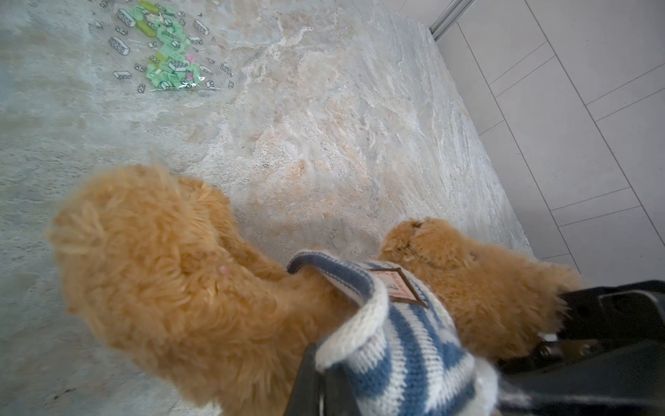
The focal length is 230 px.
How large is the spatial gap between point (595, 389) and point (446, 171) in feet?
1.339

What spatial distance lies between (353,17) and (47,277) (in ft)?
1.827

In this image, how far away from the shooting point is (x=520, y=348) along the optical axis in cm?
13.3

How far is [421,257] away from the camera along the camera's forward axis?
16.9 cm

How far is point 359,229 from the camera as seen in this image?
0.290 m

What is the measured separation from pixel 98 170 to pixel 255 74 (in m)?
0.190

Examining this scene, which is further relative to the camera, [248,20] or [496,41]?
[496,41]

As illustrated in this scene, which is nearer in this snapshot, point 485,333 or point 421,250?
point 485,333

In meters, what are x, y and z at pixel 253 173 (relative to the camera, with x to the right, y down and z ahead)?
(-0.070, -0.046, 0.240)

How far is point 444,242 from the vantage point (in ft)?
0.552

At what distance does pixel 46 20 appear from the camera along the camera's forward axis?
18.9 centimetres

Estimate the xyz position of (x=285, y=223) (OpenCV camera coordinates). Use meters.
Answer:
(-0.037, 0.002, 0.241)

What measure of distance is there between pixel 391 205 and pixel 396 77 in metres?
0.279

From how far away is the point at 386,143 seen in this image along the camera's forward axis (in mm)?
375

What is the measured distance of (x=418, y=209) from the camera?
365 mm

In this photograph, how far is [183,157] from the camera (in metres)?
0.210

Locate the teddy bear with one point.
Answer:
[161,269]
